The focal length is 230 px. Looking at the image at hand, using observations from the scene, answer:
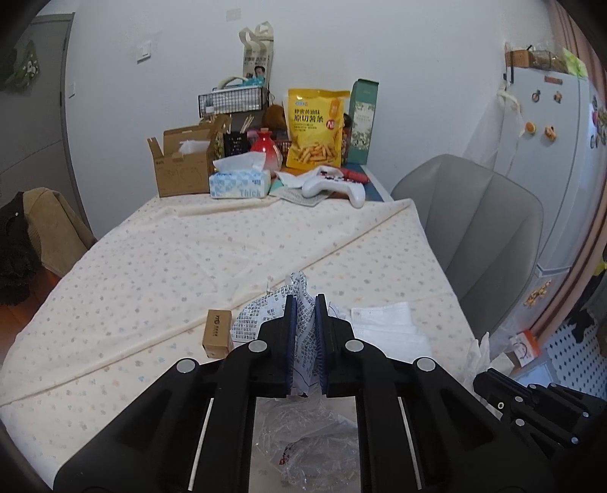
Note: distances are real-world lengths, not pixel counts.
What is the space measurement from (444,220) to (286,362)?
0.656m

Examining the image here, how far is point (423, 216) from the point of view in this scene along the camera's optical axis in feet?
2.016

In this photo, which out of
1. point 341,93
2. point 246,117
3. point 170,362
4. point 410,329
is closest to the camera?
point 170,362

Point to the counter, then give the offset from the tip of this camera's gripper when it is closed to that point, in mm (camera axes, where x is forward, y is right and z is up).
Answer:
[152,258], offset (211, -259, 8)

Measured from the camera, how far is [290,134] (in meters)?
0.736

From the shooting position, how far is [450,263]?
566 mm

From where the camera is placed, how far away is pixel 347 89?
2.609 feet

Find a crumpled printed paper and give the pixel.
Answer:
(304,322)

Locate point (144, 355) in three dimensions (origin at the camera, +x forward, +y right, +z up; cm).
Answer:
(19.9, -18.2, -12.9)

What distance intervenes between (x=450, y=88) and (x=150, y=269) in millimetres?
1247

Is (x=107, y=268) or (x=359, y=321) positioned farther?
(x=107, y=268)

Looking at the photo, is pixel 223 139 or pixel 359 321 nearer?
pixel 359 321

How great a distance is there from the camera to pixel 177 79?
0.748 metres

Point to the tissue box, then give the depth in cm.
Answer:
(240, 184), 51.5 cm

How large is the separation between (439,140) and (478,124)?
0.852ft

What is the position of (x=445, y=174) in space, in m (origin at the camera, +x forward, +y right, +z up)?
(0.569, 0.414, 0.200)

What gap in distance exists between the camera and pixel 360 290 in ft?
1.025

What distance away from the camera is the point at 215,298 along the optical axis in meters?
0.282

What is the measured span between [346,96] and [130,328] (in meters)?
0.794

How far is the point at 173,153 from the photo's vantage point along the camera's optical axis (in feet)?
1.647
